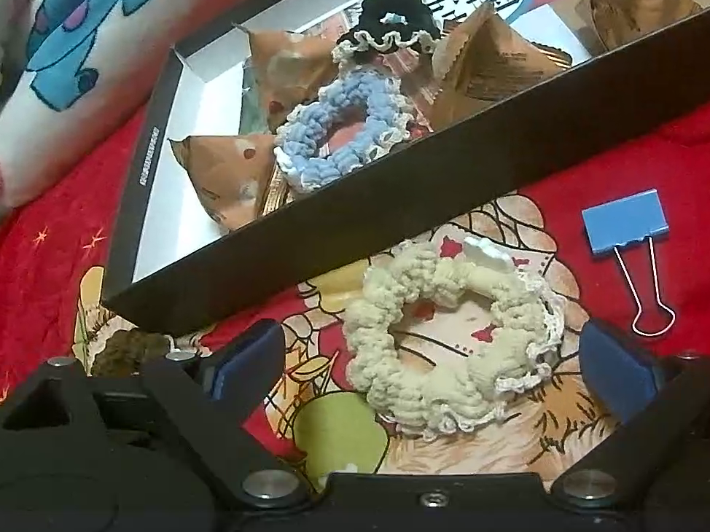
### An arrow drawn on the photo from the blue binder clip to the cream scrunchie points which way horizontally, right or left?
left

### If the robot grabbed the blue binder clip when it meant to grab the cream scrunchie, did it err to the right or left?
right

